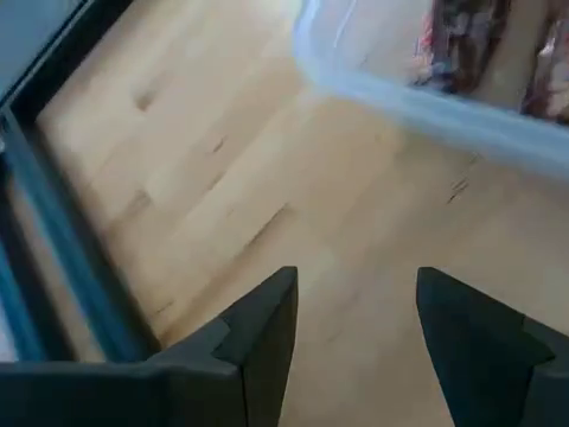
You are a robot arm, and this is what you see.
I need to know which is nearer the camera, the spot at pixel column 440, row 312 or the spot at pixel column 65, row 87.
That would be the spot at pixel column 440, row 312.

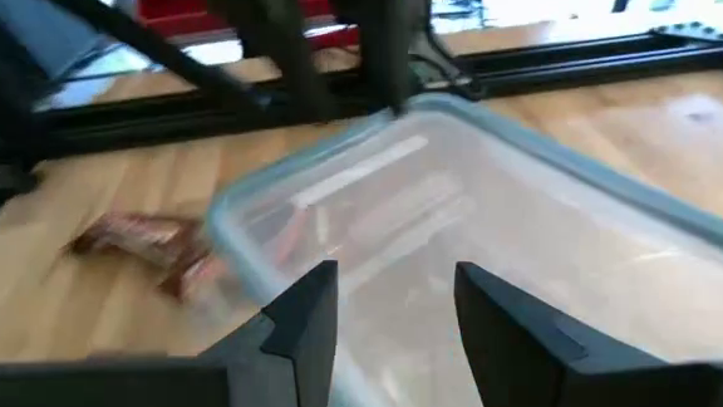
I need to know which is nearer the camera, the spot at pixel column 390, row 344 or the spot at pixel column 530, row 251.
That would be the spot at pixel column 390, row 344.

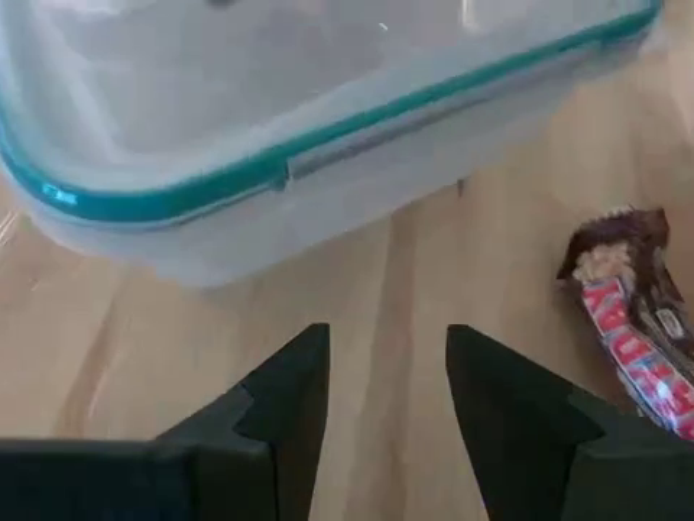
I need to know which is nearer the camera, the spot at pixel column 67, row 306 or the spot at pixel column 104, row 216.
That would be the spot at pixel column 104, row 216.

